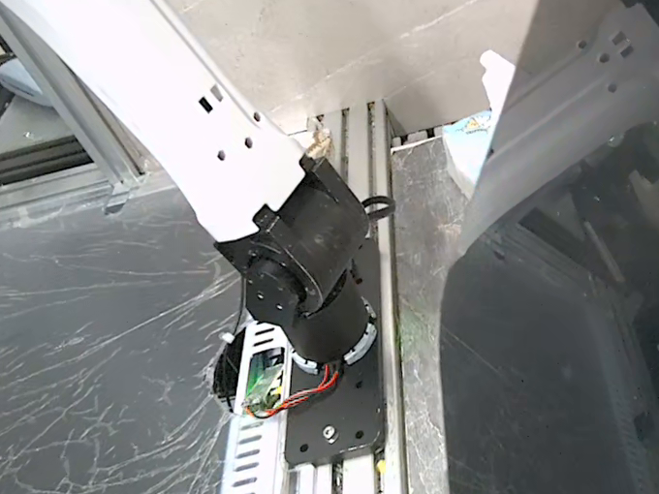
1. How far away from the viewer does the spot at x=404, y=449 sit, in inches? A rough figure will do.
18
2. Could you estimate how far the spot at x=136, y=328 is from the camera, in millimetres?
627
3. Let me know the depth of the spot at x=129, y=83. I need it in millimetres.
379
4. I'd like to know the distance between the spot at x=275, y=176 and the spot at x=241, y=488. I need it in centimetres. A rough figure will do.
21
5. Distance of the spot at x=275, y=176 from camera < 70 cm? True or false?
True
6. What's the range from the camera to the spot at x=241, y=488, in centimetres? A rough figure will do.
47
